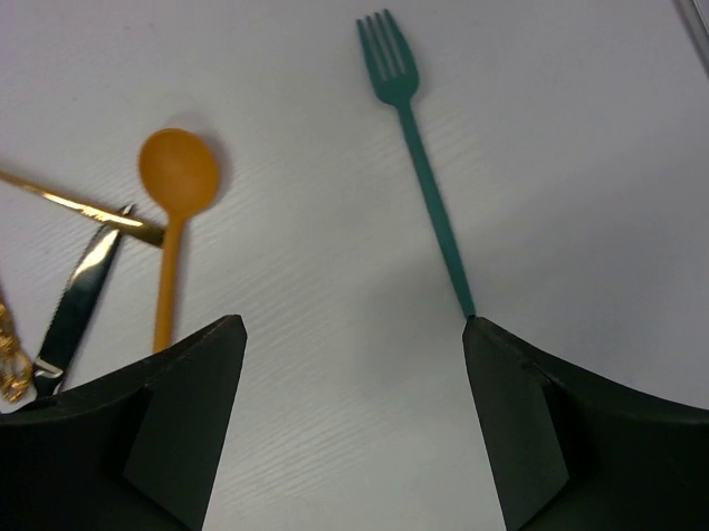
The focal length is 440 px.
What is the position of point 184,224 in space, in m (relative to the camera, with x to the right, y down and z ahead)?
(-0.091, -0.022, 0.234)

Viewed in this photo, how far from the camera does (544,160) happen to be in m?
0.22

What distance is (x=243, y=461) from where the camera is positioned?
25.4 centimetres

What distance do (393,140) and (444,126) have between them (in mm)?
27

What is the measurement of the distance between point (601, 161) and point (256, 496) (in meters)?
0.27

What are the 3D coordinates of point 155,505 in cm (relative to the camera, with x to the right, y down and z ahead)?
(-3.9, 4.7, 8.5)

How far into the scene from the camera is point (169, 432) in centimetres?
9.1

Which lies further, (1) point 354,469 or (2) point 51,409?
(1) point 354,469

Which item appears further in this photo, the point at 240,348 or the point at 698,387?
the point at 698,387

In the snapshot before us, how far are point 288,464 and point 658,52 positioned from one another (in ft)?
0.96

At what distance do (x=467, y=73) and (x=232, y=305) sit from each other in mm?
172

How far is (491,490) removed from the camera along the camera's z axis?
25.2cm

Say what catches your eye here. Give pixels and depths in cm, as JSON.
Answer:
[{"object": "table", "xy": [322, 254], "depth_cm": 23.5}]

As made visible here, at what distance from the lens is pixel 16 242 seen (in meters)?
0.24

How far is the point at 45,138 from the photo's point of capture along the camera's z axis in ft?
0.76

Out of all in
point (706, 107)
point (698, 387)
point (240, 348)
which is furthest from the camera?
point (698, 387)

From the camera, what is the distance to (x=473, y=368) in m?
0.14

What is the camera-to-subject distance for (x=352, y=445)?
251 mm
